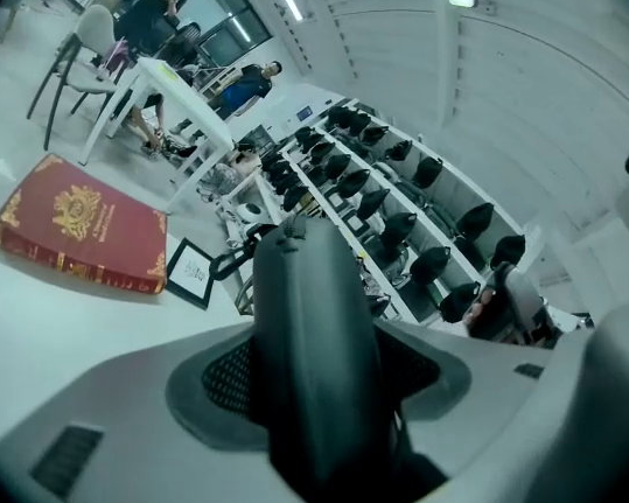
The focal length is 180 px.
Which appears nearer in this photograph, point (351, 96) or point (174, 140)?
point (174, 140)

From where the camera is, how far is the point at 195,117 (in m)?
0.749

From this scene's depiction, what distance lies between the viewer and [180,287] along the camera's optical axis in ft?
0.990

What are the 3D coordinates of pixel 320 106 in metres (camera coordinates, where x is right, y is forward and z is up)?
(0.147, 4.000, 4.045)

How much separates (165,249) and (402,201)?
3.786 feet

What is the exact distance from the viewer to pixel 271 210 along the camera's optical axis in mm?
1433

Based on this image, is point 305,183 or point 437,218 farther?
point 305,183

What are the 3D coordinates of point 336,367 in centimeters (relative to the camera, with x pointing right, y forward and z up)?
(1.0, 7.2, -5.2)

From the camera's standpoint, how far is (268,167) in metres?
1.550

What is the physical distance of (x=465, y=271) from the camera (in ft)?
2.538

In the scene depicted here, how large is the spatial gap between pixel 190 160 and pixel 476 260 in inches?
96.34

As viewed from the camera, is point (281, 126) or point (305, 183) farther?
point (281, 126)

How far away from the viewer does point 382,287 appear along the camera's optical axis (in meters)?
0.941

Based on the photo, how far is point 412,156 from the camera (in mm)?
1196

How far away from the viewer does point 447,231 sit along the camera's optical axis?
1.024m

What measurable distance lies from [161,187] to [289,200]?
3.827ft

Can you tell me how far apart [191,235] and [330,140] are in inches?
56.93

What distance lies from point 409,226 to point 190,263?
99.7 centimetres

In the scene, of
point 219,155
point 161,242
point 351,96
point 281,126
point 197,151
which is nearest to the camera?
point 161,242

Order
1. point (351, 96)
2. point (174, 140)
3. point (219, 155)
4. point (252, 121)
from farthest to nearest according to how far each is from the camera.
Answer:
point (252, 121) > point (351, 96) > point (174, 140) > point (219, 155)

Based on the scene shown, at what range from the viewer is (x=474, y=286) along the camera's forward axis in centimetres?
70.4

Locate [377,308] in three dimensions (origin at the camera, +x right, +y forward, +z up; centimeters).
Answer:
(33.0, 88.6, -30.6)

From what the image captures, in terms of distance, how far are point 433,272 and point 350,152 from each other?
3.537 ft
